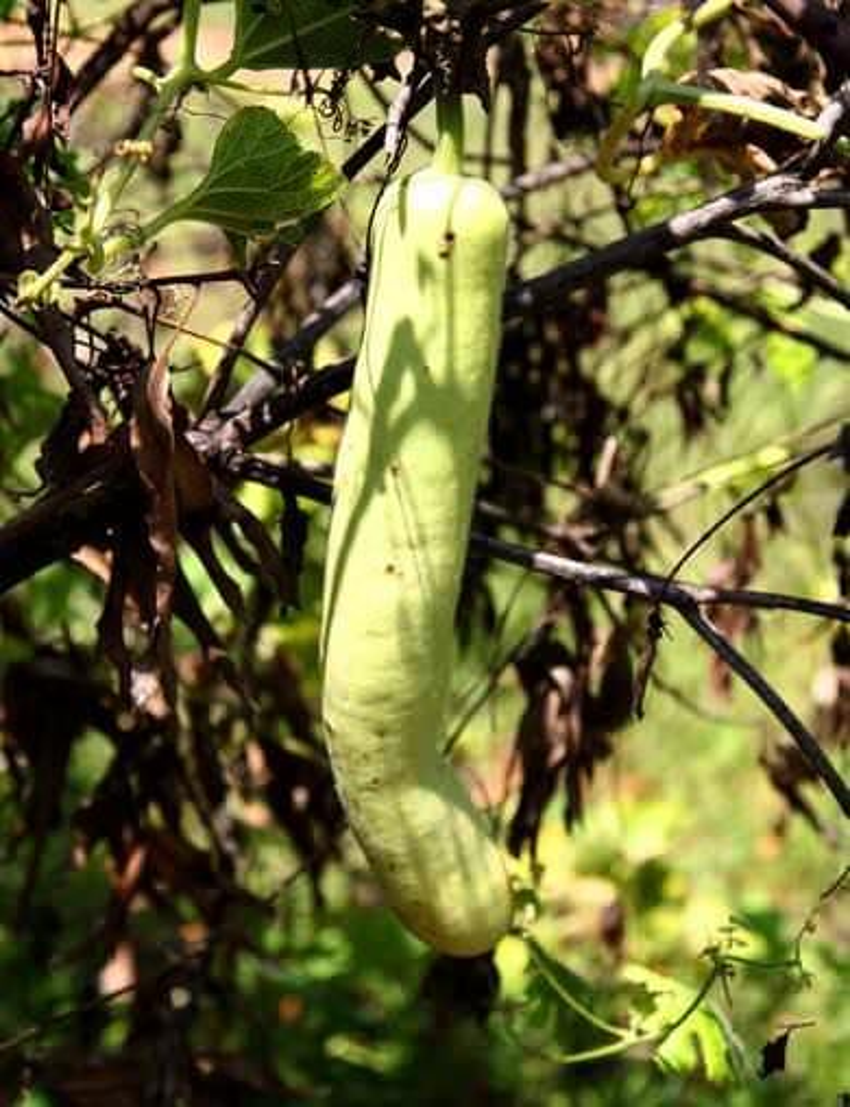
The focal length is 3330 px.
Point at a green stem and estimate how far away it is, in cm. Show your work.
Location: (733, 107)
Opposite edges: (648, 88), (824, 129)
Apparent span = sqrt((824 - 648)^2 + (129 - 88)^2) = 181 px
Physical span: about 9.3 cm
Depth = focal length * physical span / apparent span = 3330 * 9.3 / 181 = 171.1 cm
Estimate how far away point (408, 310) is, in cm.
155.3
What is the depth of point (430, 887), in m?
1.649
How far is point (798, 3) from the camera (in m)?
1.652
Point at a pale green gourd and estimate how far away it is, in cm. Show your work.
Location: (413, 550)
Opposite edges: (406, 922), (452, 125)
Apparent span = sqrt((452 - 406)^2 + (922 - 125)^2) = 798 px
Physical span: about 37.7 cm
Depth = focal length * physical span / apparent span = 3330 * 37.7 / 798 = 157.3 cm
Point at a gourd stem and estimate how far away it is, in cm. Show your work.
Location: (450, 134)
Opposite edges: (450, 96), (450, 171)
Apparent span = 171 - 96 = 75 px
Physical span: about 3.5 cm
Depth = focal length * physical span / apparent span = 3330 * 3.5 / 75 = 155.4 cm
